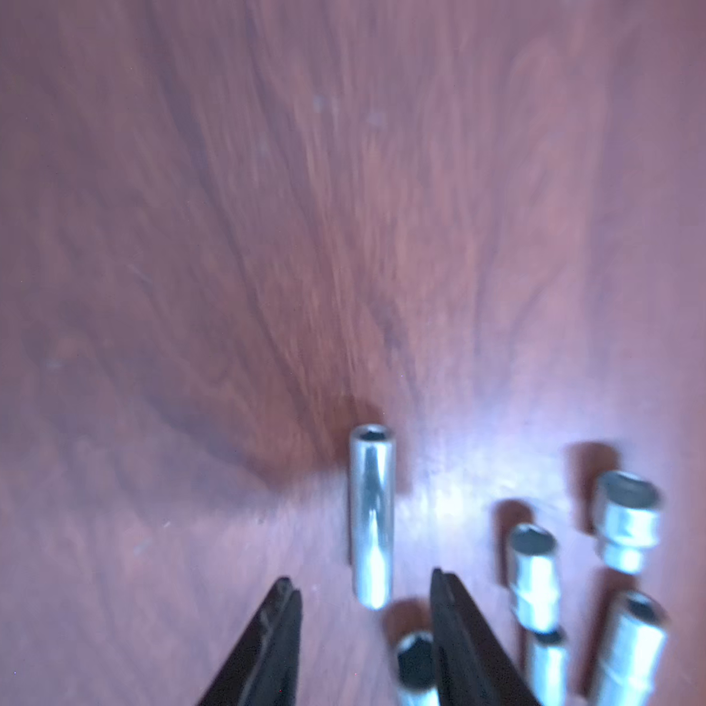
Along the line the hand is pointing, how far ahead of the fingertips does the long socket @ column 370, row 513 lie? -> Roughly 0.015 m ahead of the tips.
In the wrist image, what vertical offset does the long socket @ column 370, row 513 have from the end effector's pointing axis? -> Nudge it 0.006 m up.
